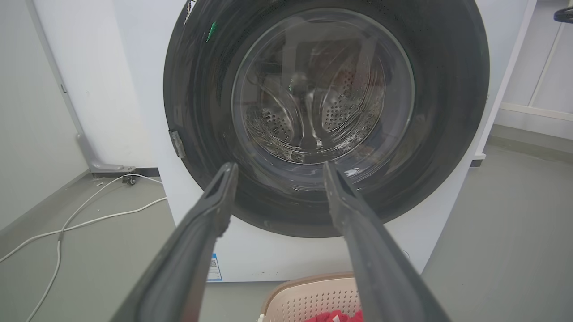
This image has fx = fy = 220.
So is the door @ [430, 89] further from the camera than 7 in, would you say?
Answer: yes
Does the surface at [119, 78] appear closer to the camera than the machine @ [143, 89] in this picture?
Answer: no
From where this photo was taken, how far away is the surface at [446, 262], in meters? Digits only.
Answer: 0.652
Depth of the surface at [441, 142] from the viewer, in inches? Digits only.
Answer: 14.2
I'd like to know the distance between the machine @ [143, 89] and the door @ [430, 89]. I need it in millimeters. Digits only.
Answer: 455
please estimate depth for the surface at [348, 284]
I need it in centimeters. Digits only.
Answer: 47.3
